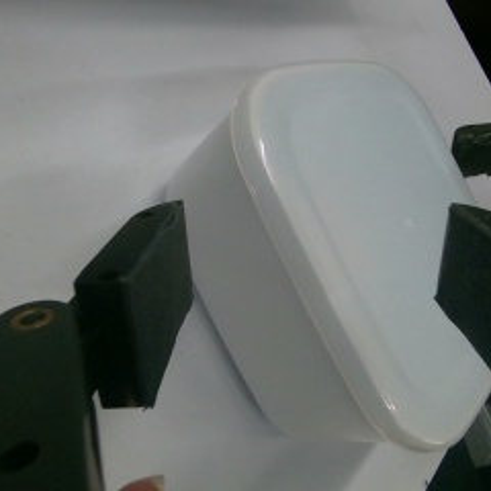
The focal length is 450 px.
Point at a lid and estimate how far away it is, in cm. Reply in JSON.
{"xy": [348, 166], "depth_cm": 14.9}
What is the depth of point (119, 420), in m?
0.132
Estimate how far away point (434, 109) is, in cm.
37.3
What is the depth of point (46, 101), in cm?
15.1
